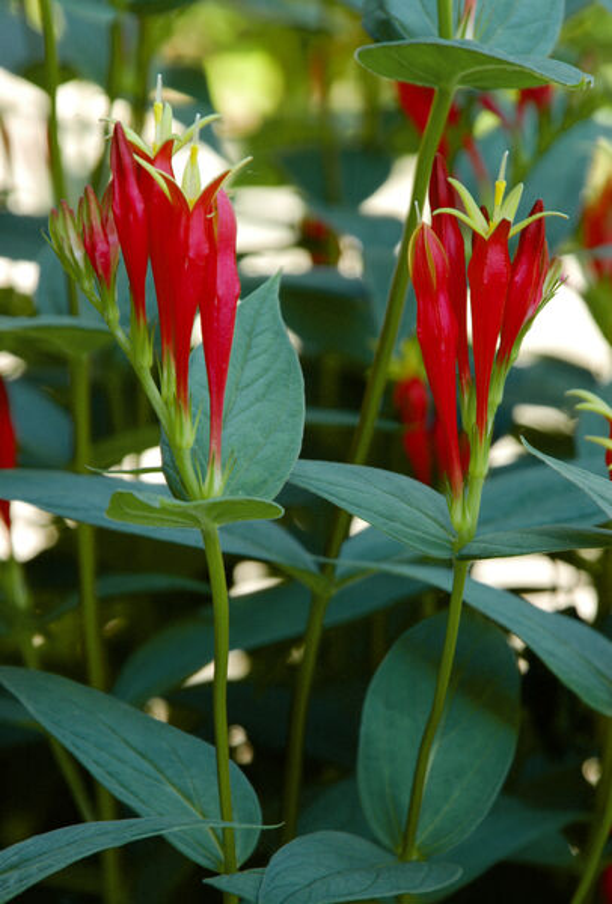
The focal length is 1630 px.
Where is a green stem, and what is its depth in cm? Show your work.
Position in the image: (356, 455)
Edges: (284, 835), (440, 88)
Size in pixels = sqrt((440 - 284)**2 + (835 - 88)**2) = 763 px
Actual size ~ 12.7 cm
Depth = focal length * actual size / size in pixels = 1630 * 12.7 / 763 = 27.1 cm
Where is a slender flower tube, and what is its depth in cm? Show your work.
Position in the image: (220, 317)
Edges: (217, 479), (223, 193)
Size in pixels = sqrt((223 - 217)**2 + (479 - 193)**2) = 286 px
Actual size ~ 4.1 cm
Depth = focal length * actual size / size in pixels = 1630 * 4.1 / 286 = 23.4 cm
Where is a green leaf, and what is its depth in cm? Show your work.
Position in the image: (247, 632)
Edges: (115, 686), (404, 577)
Size in pixels = sqrt((404 - 115)**2 + (686 - 577)**2) = 309 px
Actual size ~ 6.0 cm
Depth = focal length * actual size / size in pixels = 1630 * 6.0 / 309 = 31.7 cm
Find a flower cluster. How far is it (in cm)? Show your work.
Position in the image: (174, 261)
Edges: (125, 128), (213, 493)
Size in pixels = sqrt((213 - 125)**2 + (493 - 128)**2) = 375 px
Actual size ~ 5.4 cm
Depth = focal length * actual size / size in pixels = 1630 * 5.4 / 375 = 23.5 cm
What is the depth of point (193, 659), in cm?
31.1
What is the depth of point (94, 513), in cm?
25.8
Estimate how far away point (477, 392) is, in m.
0.245
